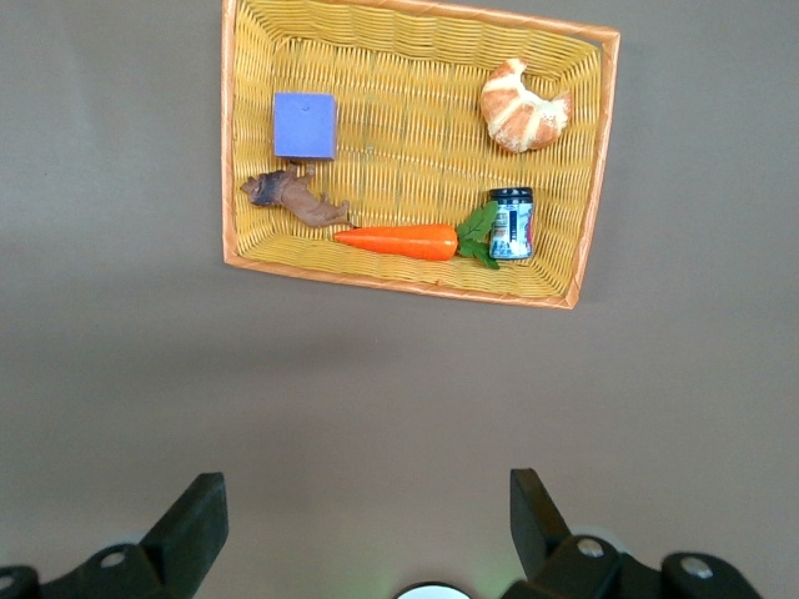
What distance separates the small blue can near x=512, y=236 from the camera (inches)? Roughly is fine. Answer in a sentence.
From where the picture was taken, the small blue can near x=512, y=236 is about 21 in away.
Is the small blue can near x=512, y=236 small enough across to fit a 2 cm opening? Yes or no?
No.
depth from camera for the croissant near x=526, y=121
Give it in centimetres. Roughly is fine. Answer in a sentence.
The croissant near x=526, y=121 appears at a camera distance of 51 cm.
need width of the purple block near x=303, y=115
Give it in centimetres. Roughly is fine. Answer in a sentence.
To fit around the purple block near x=303, y=115, the fingers should spread 6 cm.
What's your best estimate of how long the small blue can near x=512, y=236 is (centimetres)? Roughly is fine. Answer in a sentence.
The estimated length of the small blue can near x=512, y=236 is 8 cm.
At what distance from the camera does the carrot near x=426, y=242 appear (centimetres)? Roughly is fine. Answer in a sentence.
In this image, the depth of the carrot near x=426, y=242 is roughly 55 cm.
